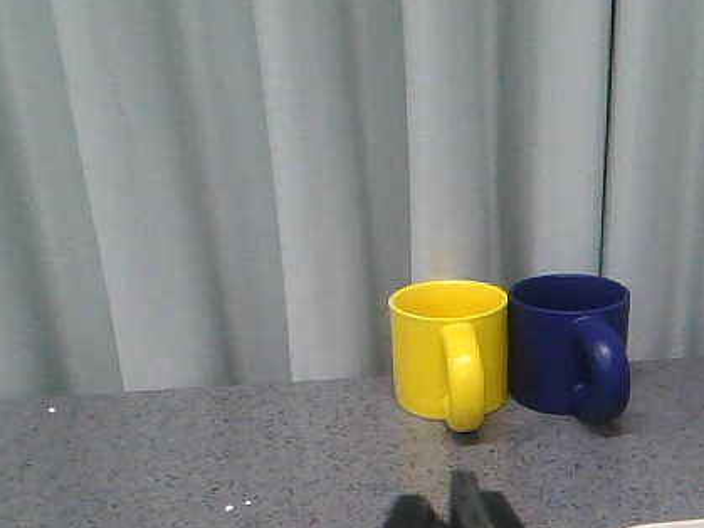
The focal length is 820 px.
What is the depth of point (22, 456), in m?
0.581
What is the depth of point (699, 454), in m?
0.542
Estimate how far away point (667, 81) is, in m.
0.601
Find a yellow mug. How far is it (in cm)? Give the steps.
Pixel: (449, 323)
Edges: (394, 356), (506, 356)
Size in the image = 506 − 394 = 112 px
Real size ≈ 8.3 cm
Distance = focal length × real size ÷ size in the image = 820 × 8.3 ÷ 112 = 60.8 cm
